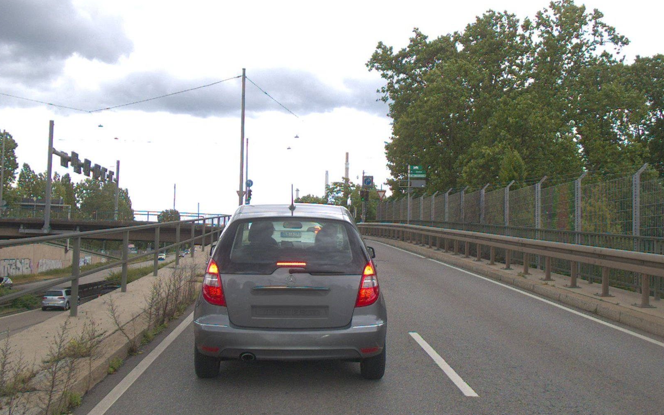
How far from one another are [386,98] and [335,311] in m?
39.5

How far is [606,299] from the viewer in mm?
11081

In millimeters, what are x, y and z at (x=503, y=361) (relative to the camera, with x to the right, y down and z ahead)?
(1804, 1550, 7052)

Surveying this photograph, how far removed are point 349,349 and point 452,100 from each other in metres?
30.7

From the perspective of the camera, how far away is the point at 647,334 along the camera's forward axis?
8.78 m

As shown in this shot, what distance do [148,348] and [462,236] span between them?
1543 centimetres

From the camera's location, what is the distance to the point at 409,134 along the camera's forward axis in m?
36.3

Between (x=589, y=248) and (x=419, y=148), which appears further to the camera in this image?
(x=419, y=148)

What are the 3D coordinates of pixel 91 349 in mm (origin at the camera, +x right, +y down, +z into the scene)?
(-2226, 1253, 6126)

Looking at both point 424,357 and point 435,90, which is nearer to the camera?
point 424,357

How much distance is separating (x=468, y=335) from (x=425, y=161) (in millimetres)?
31748

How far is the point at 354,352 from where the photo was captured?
5.59 m

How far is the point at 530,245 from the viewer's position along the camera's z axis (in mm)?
15505

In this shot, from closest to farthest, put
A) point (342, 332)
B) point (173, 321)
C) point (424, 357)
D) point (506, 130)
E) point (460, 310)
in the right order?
point (342, 332), point (424, 357), point (173, 321), point (460, 310), point (506, 130)

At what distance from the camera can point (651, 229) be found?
1214 cm

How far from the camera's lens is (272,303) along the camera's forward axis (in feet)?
18.7

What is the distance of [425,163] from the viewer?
39.7m

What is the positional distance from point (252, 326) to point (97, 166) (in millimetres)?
65574

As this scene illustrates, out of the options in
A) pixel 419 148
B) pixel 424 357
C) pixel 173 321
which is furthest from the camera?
pixel 419 148

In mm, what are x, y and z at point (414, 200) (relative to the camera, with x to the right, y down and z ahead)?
(4277, -340, 34859)

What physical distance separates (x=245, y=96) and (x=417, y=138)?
18.9 meters

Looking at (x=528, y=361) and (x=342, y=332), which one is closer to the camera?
(x=342, y=332)

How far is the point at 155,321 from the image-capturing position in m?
7.83
